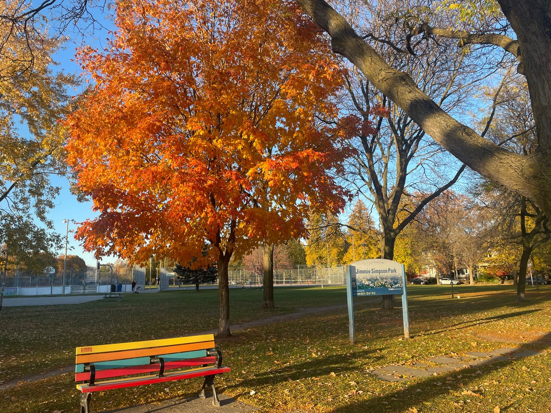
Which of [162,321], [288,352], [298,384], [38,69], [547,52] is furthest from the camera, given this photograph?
[38,69]

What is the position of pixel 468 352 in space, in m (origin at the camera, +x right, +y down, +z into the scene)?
(3.82, 2.88, 7.63)

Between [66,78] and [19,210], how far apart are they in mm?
7025

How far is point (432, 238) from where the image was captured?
84.5 feet

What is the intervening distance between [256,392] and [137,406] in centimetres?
149

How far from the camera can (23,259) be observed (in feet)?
63.0

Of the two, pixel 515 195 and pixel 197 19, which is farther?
pixel 515 195

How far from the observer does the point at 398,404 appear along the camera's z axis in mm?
4562

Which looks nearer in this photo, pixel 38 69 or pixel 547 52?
pixel 547 52

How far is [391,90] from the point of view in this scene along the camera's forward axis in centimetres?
436

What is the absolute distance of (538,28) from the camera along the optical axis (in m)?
3.42

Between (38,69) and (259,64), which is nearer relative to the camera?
(259,64)

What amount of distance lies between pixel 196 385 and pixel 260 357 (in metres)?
2.01

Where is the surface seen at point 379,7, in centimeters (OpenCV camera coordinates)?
(342, -652, 1263)

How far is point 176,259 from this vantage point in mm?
9086

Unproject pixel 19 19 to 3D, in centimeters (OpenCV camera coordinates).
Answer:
(-386, -282, 582)

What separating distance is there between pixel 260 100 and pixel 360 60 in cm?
539

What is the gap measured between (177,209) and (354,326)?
477 centimetres

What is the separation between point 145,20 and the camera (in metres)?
9.14

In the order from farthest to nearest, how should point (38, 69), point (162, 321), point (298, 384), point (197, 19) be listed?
point (38, 69), point (162, 321), point (197, 19), point (298, 384)

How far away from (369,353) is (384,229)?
10.3m

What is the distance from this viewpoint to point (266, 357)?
293 inches

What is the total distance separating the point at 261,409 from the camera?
4.50m
